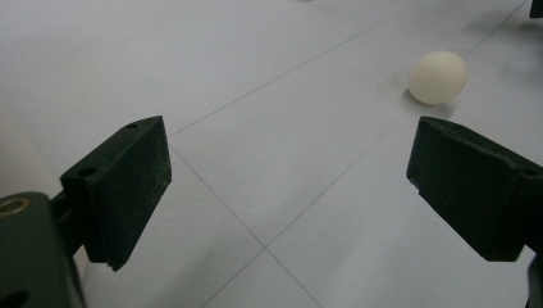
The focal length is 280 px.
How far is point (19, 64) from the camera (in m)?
0.20
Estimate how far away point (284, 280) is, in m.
0.13
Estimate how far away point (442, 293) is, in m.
0.13
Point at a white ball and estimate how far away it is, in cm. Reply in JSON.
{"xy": [438, 76], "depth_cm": 20.1}
